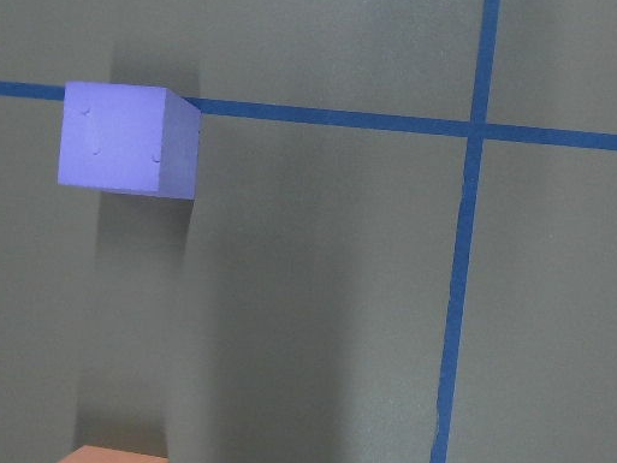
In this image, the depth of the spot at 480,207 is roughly 35.6 centimetres.
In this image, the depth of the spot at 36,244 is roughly 39.5 centimetres.
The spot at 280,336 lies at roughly 37.1 centimetres from the camera.
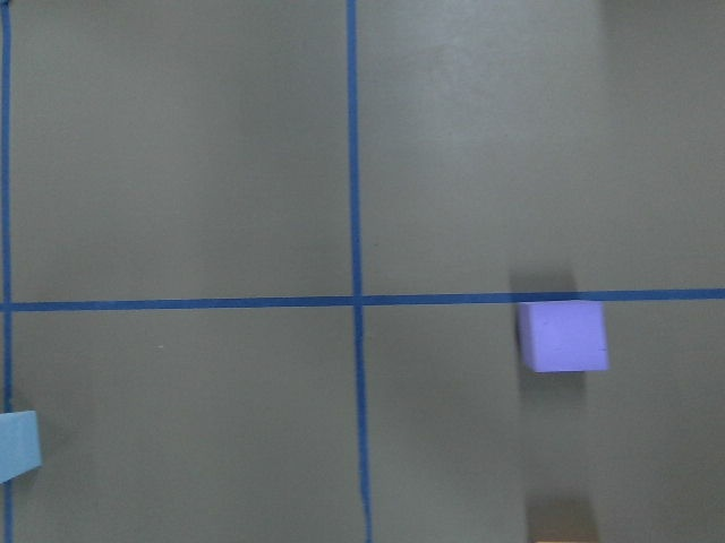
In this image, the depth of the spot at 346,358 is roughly 53.5 centimetres.
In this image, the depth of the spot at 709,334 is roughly 50.0 centimetres.
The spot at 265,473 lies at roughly 53.8 centimetres from the camera.
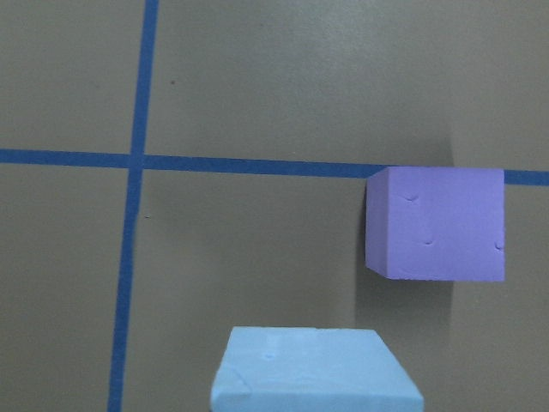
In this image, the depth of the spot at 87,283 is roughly 27.1 centimetres.
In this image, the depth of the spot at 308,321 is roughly 26.6 centimetres.
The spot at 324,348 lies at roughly 14.1 centimetres from the camera.
